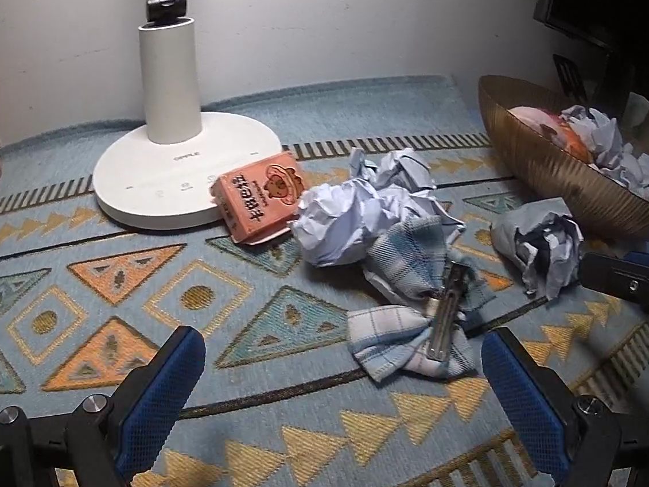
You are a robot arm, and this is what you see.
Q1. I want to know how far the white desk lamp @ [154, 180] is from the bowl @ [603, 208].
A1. 32.6 cm

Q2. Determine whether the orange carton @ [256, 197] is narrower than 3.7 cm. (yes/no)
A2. No

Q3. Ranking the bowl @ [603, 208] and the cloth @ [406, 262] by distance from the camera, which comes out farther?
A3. The bowl

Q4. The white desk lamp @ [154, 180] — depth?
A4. 22.7 cm

